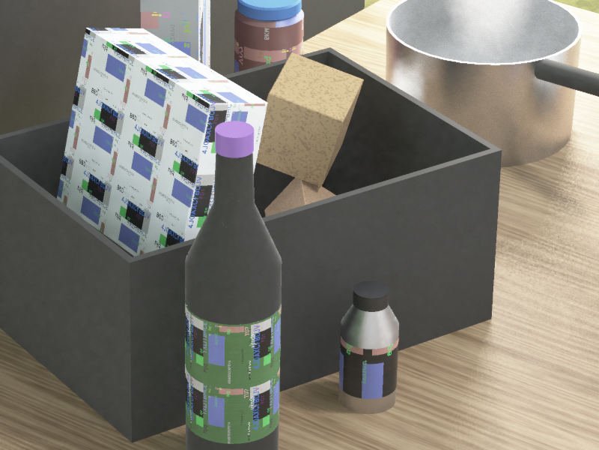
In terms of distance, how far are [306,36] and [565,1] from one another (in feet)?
6.52

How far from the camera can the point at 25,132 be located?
228.8 centimetres

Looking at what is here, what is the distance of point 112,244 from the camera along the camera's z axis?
2.11 meters

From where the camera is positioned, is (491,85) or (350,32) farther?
(350,32)

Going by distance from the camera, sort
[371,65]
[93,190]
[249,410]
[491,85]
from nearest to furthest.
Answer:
[249,410], [93,190], [491,85], [371,65]

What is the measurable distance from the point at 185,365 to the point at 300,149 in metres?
0.26

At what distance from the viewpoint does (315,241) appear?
86.19 inches

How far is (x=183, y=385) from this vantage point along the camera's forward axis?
7.114 feet

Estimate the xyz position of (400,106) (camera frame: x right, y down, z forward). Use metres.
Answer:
(0.092, -0.108, 2.377)

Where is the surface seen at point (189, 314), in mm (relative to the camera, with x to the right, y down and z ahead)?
(-87, 71, 2058)

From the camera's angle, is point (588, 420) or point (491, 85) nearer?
point (588, 420)

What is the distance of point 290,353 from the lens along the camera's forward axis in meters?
2.23

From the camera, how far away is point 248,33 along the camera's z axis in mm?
2687

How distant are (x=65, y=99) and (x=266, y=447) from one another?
750mm

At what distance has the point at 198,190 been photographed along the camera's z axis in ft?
7.00

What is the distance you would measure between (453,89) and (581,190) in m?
0.16

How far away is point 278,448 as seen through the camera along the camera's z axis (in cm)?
213.1

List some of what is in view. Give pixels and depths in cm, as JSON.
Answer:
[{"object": "pot", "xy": [493, 93], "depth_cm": 258.3}]
